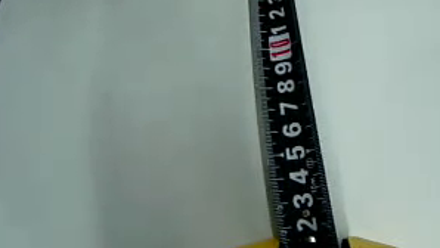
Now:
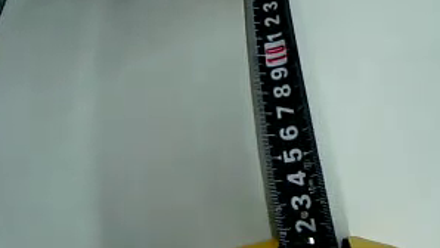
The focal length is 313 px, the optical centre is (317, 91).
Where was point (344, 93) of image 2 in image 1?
[333, 19]
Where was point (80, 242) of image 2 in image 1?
[74, 163]
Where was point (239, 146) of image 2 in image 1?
[234, 63]
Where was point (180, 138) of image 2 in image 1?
[180, 57]
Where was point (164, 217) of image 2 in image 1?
[158, 130]
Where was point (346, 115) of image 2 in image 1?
[334, 38]
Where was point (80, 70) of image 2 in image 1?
[90, 6]
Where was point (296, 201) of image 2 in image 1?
moved
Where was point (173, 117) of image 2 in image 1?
[174, 39]
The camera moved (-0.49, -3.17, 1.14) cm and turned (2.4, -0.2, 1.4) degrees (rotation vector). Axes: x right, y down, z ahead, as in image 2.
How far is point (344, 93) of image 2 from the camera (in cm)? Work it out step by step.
Same point in image 1: (333, 19)
Lens distortion: small
Without the rotation = (333, 19) rotated by (-2.4, 0.2, -1.4) degrees = (332, 32)
Shift in y = 32 - 93 = -61 px
Pixels from centre = 32 - 91 = -59 px
Depth = (focal length * move down - pixels from centre * move ahead) / shift = (313 * (-3.17) - (-59) * 1.14) / (-61) = (-992.21 - (-67.26)) / (-61) = -924.95 / (-61) = 15.2 cm
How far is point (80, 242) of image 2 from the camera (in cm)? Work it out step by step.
Same point in image 1: (74, 163)
Lens distortion: too large to triangulate
Depth by eye ~ 11.3 cm
